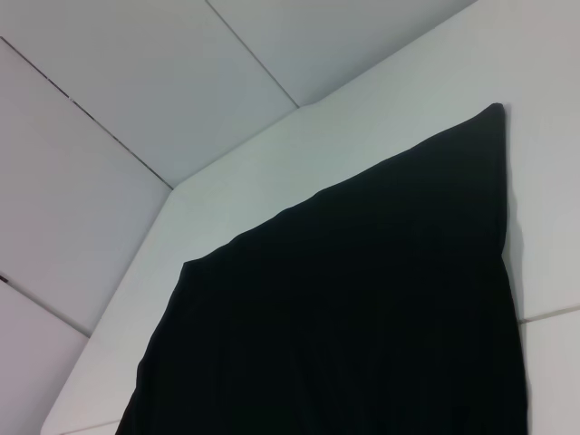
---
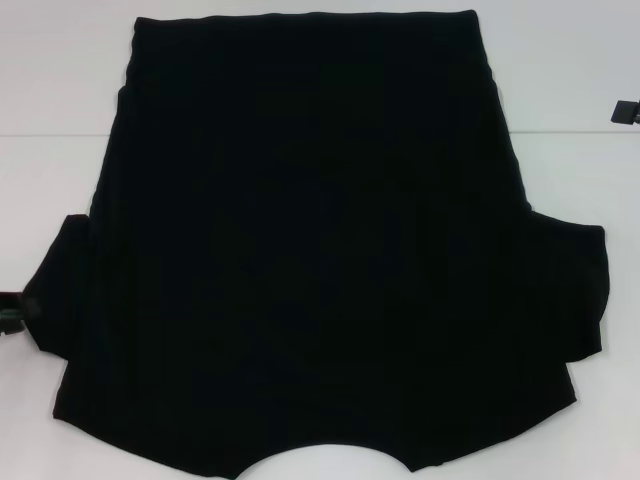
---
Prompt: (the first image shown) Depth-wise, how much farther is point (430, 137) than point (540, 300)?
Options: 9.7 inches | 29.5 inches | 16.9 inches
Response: 9.7 inches

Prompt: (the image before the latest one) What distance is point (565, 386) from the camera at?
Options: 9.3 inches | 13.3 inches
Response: 13.3 inches

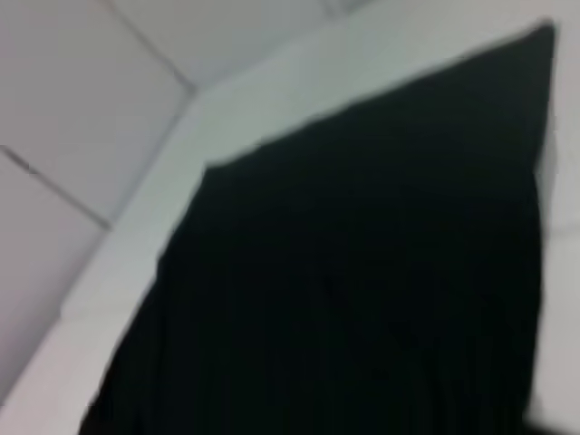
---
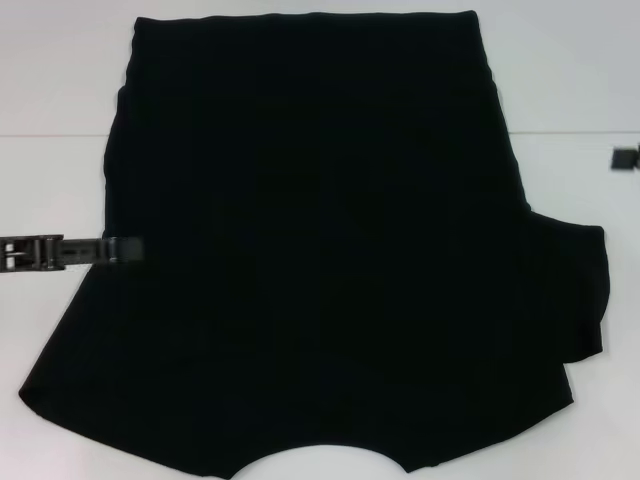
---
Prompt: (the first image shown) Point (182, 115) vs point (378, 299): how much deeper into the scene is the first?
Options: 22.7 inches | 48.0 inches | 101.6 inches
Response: 22.7 inches

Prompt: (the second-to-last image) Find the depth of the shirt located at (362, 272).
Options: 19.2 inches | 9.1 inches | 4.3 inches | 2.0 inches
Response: 19.2 inches

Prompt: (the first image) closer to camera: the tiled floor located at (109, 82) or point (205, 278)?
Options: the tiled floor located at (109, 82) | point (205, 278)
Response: point (205, 278)

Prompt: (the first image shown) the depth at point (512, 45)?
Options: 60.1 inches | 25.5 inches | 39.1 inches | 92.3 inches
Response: 25.5 inches

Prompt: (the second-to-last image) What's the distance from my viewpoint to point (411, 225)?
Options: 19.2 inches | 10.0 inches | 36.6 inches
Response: 19.2 inches

